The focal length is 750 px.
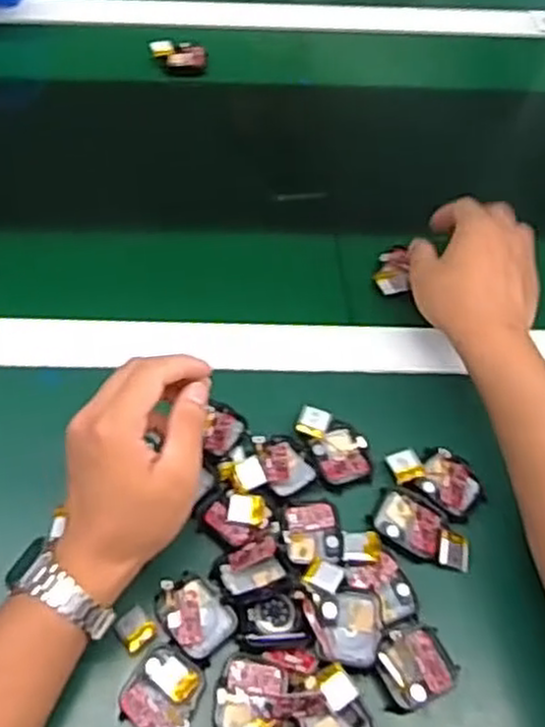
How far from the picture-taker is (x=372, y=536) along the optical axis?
0.490 m

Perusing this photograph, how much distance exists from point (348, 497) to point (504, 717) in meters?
0.146

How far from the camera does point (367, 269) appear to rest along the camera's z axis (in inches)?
24.28

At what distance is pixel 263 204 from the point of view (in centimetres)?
101.6

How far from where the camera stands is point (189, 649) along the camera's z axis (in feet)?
1.470

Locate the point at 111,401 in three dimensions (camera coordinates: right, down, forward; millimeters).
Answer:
(-88, 21, 406)

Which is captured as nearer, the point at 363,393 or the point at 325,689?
the point at 325,689

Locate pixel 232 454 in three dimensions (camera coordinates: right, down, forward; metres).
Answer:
(-0.028, 0.059, 0.511)

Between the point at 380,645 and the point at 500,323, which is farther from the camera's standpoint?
the point at 500,323

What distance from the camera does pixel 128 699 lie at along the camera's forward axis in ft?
1.408

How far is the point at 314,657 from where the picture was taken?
0.458 metres

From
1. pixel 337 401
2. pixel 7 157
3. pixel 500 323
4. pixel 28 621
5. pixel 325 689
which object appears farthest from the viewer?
pixel 7 157

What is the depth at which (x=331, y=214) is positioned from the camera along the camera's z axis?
1042 millimetres

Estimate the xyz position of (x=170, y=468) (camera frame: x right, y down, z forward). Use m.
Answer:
(-0.055, 0.056, 0.409)

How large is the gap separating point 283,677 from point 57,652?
130 mm

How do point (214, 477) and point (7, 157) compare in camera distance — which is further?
point (7, 157)

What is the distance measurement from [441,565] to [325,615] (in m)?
0.083

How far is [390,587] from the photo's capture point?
48.1 cm

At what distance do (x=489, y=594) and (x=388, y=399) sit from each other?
0.453 ft

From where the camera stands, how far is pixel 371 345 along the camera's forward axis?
570 millimetres

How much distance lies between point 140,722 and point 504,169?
783mm

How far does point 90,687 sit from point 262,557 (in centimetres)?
12.1

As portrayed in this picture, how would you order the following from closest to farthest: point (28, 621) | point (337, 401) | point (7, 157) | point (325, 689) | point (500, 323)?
1. point (28, 621)
2. point (325, 689)
3. point (500, 323)
4. point (337, 401)
5. point (7, 157)
